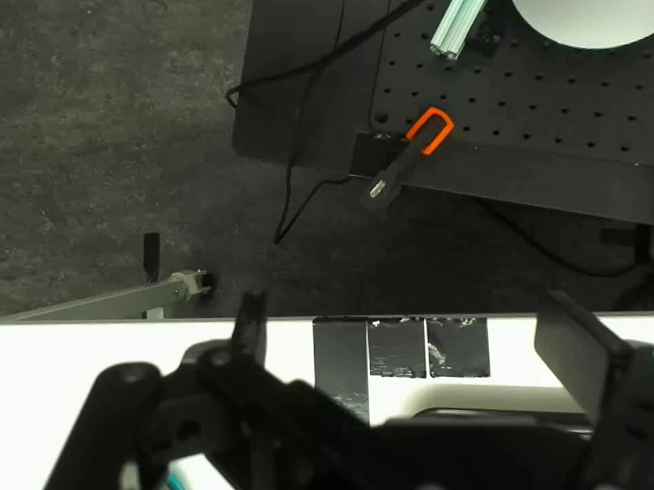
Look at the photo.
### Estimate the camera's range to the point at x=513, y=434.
9.5 centimeters.

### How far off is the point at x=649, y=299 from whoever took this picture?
111.4 centimeters.

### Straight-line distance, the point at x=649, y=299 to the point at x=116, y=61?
150.1 centimeters.

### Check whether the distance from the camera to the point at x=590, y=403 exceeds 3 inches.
Yes.

